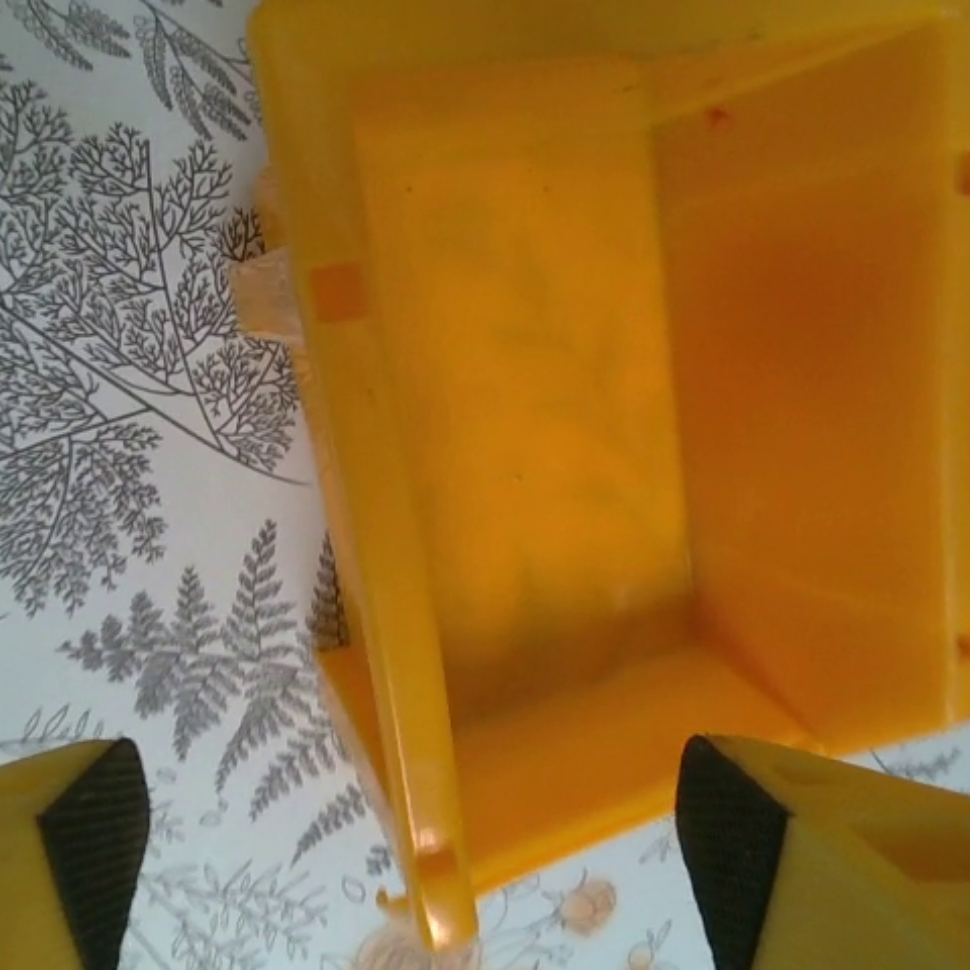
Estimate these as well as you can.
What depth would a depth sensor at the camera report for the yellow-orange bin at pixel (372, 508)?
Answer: 10.8 centimeters
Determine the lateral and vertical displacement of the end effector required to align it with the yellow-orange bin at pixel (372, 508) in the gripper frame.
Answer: left 0.5 centimeters, then up 2.2 centimeters
